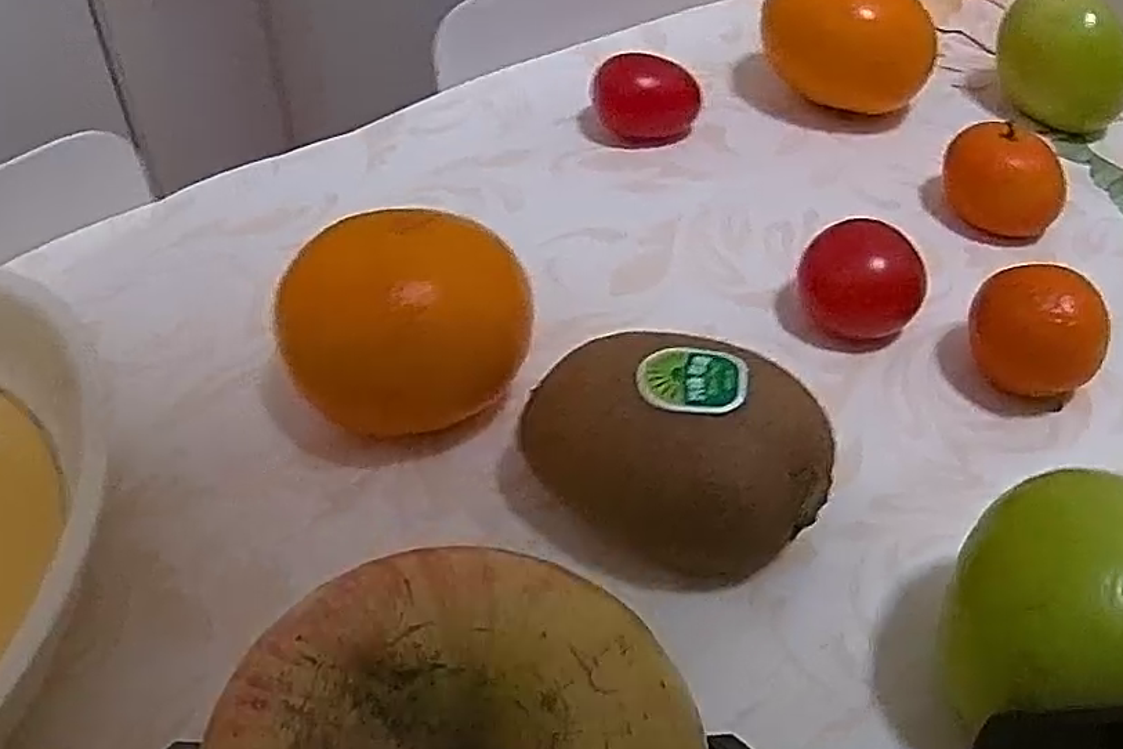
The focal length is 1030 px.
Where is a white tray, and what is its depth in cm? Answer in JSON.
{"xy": [73, 181], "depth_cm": 28.8}
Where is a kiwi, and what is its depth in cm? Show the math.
Position in the image: (688, 449)
Opposite edges: (552, 368), (813, 522)
Size in pixels = sqrt((813 - 552)**2 + (522 - 368)**2) = 303 px
Real size ~ 5.9 cm
Depth = focal length * real size / size in pixels = 1030 * 5.9 / 303 = 20.1 cm
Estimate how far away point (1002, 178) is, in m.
0.252
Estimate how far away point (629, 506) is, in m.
0.191
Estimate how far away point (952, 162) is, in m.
0.263
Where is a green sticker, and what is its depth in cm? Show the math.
Position in the image: (695, 382)
Opposite edges: (635, 377), (746, 384)
Size in pixels = sqrt((746 - 635)**2 + (384 - 377)**2) = 111 px
Real size ~ 2.1 cm
Depth = focal length * real size / size in pixels = 1030 * 2.1 / 111 = 19.5 cm
